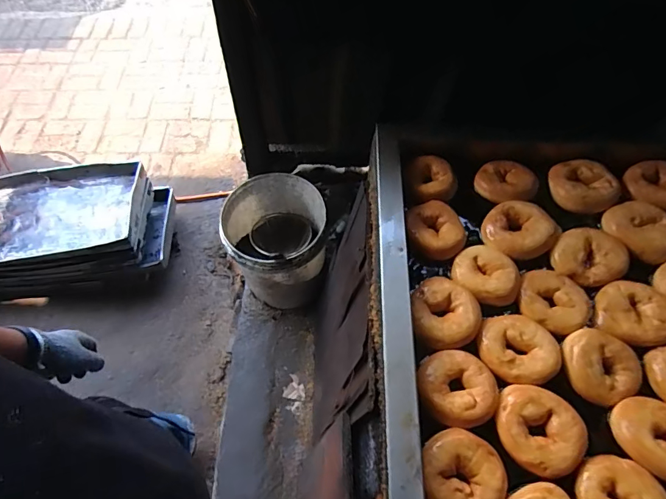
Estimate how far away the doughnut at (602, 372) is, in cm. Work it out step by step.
Edges: (564, 367), (642, 367)
Physical span ≈ 10.9 cm
Span in the image = 642 - 564 = 78 px
Focal length ≈ 430 px
Distance = focal length × physical span / span in the image = 430 × 10.9 / 78 = 60.1 cm
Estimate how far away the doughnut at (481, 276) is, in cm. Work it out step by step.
Edges: (461, 251), (516, 299)
Physical span ≈ 11.5 cm
Span in the image = √((516 - 461)² + (299 - 251)²) = 73 px
Distance = focal length × physical span / span in the image = 430 × 11.5 / 73 = 67.7 cm
